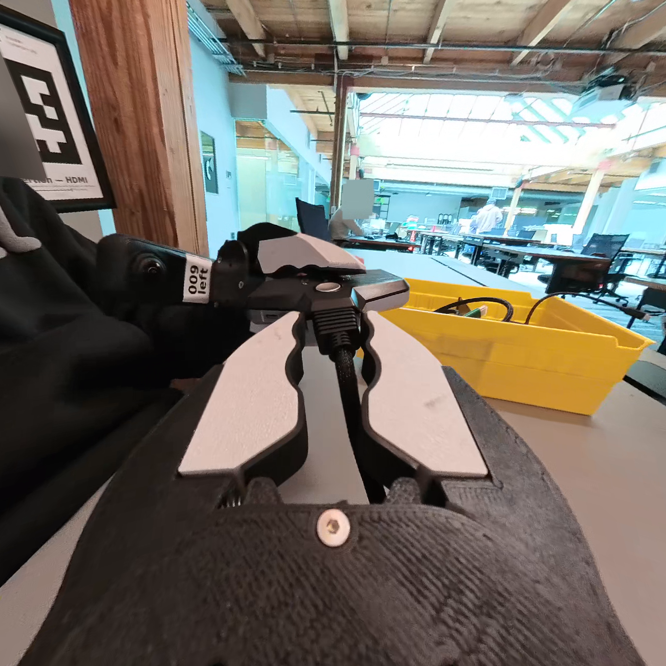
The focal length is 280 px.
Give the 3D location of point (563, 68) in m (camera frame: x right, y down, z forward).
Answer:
(3.354, -3.854, 4.066)

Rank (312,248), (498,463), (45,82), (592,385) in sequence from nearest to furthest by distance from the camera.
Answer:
(498,463), (312,248), (592,385), (45,82)

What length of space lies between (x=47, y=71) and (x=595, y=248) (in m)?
4.610

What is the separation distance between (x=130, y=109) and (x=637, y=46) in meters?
5.953

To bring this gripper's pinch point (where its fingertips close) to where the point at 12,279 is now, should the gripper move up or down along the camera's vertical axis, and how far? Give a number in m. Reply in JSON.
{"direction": "up", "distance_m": 0.041}

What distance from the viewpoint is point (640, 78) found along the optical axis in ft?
12.561

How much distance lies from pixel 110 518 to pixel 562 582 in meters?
0.082

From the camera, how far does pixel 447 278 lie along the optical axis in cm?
104.0

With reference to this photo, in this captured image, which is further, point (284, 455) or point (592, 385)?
point (592, 385)

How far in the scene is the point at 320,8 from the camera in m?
3.608

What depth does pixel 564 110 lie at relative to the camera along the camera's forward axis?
4669mm

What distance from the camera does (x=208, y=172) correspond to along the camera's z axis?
13.884ft

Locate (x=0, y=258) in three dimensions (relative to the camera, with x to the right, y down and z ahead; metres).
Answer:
(-0.301, -0.068, 0.253)

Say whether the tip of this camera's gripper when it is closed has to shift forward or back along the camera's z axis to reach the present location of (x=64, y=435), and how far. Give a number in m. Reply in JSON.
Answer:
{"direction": "forward", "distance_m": 0.044}

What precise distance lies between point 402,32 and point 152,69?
5099 mm

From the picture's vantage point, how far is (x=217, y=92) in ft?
13.772

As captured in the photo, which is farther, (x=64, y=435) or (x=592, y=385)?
(x=592, y=385)

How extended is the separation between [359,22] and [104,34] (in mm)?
4846

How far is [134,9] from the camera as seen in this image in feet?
1.888

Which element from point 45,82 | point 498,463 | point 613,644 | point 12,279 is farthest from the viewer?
point 45,82

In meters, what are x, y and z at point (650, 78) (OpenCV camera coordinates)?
(4.540, -3.641, 3.999)

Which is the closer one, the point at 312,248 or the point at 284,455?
the point at 284,455

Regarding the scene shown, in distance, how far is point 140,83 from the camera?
623 mm

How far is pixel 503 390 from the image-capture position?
338 millimetres

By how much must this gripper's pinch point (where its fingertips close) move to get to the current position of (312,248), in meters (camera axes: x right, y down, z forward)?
(-0.013, -0.046, 0.034)

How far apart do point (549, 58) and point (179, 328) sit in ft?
20.804

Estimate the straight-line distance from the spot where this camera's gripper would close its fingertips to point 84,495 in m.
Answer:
0.211
